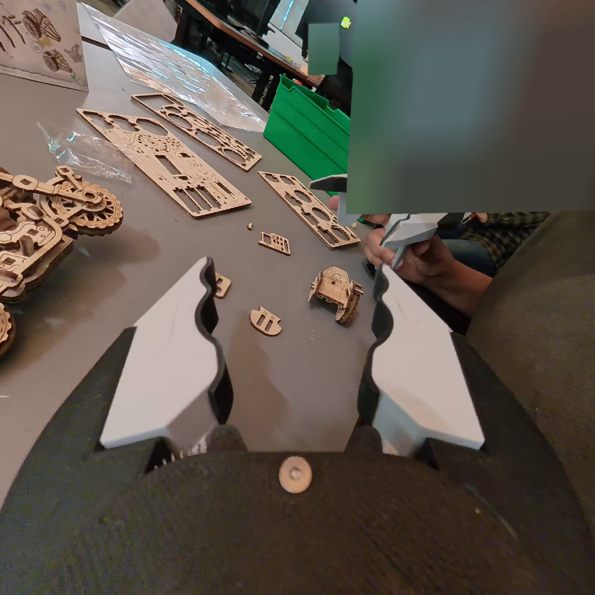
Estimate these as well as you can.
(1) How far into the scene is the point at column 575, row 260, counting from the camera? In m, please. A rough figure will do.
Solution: 0.18m.
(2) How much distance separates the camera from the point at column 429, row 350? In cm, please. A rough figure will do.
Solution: 8cm.
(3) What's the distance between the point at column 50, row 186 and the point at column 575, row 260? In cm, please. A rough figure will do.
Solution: 32cm.
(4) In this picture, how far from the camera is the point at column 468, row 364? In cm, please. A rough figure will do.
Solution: 8cm.
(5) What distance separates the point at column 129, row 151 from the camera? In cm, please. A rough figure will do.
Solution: 26cm.
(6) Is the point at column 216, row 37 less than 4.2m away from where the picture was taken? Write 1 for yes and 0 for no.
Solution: 1
